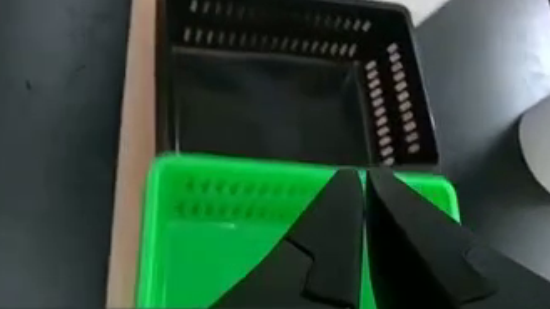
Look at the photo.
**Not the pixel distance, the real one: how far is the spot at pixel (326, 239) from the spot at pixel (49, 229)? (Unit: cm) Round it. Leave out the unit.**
29

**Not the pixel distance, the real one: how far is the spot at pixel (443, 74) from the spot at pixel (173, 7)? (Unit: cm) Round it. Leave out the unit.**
26

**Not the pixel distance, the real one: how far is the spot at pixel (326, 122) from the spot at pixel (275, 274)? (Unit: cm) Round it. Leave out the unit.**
30

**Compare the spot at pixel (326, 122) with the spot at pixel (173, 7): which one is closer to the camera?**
spot at pixel (173, 7)

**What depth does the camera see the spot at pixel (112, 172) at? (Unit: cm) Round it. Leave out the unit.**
35

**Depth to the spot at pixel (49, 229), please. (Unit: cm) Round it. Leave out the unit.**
33

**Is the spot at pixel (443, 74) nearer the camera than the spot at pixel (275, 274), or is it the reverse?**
spot at pixel (275, 274)

